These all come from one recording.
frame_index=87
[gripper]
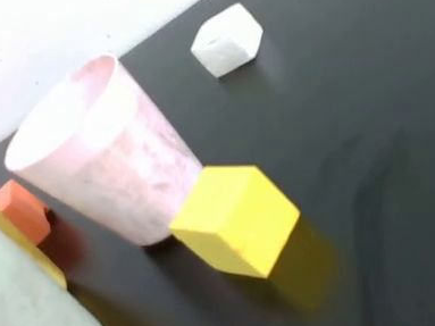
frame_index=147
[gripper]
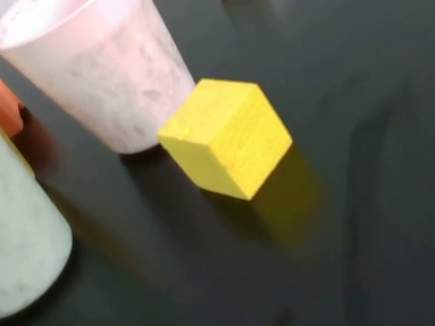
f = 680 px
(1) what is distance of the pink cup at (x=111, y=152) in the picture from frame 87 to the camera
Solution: 33.6 cm.
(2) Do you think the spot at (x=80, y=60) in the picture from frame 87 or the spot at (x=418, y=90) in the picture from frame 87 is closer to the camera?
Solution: The spot at (x=418, y=90) in the picture from frame 87.
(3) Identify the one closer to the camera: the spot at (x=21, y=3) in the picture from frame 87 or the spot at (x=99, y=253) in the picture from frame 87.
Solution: The spot at (x=99, y=253) in the picture from frame 87.
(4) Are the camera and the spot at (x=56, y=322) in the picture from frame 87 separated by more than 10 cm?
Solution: Yes.
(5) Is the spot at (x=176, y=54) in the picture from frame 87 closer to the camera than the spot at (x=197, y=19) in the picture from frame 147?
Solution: No.
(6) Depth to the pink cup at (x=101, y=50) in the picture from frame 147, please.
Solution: 31.8 cm.
